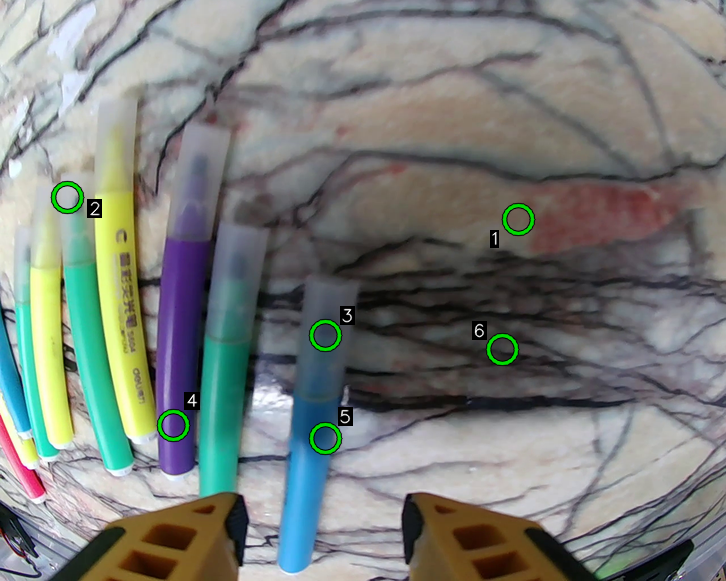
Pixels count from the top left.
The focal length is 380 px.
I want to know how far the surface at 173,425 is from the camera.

125 mm

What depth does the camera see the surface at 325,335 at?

112 mm

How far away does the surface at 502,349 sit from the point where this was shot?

111 mm

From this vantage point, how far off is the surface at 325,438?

119 mm

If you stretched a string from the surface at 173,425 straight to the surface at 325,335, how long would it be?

67 mm

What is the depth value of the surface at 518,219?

102 mm

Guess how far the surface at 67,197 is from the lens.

122 mm

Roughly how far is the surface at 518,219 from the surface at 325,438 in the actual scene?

92 mm

